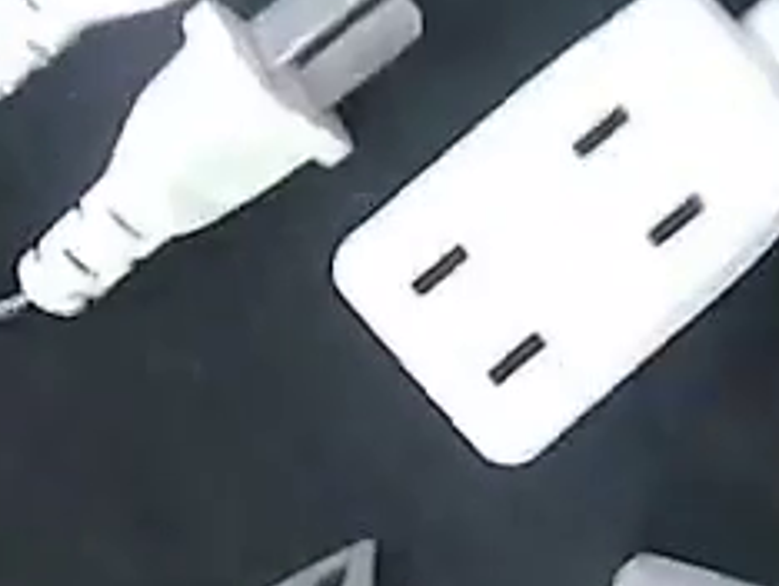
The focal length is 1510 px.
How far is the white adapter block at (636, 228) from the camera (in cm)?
15.3
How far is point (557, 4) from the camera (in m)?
0.173
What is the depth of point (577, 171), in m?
0.153
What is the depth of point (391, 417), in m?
0.181
